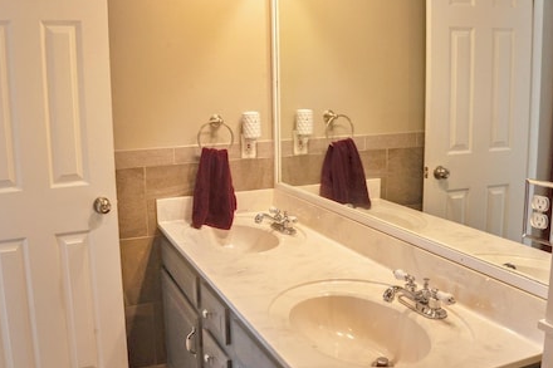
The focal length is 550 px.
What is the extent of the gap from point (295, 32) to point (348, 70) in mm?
363

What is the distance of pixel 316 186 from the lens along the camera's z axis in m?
2.31

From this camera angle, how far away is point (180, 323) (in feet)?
7.13

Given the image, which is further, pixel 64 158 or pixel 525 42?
pixel 64 158

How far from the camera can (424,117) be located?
5.68ft

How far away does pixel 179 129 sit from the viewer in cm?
238

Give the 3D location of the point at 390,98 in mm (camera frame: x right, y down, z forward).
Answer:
(386, -292, 1920)

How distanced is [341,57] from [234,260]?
0.91 meters

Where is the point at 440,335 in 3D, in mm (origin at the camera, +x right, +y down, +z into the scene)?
(386, 359, 1348)

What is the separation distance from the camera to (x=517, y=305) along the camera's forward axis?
1352mm

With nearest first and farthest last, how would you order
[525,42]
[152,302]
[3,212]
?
[525,42]
[3,212]
[152,302]

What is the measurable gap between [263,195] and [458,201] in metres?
1.13

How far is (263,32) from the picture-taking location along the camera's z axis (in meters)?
2.47

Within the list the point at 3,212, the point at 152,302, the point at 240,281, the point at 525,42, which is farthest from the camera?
the point at 152,302

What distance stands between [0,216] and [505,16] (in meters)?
1.81

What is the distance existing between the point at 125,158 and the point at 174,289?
0.58 meters

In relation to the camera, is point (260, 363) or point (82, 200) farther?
point (82, 200)

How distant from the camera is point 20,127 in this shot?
2.00 meters

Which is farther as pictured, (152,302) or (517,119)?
(152,302)

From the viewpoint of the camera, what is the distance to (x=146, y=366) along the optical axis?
2.51 m

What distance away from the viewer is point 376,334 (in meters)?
1.56

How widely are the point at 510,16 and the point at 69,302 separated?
6.06 ft

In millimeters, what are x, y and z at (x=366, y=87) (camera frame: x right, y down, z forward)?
(328, -356, 2060)
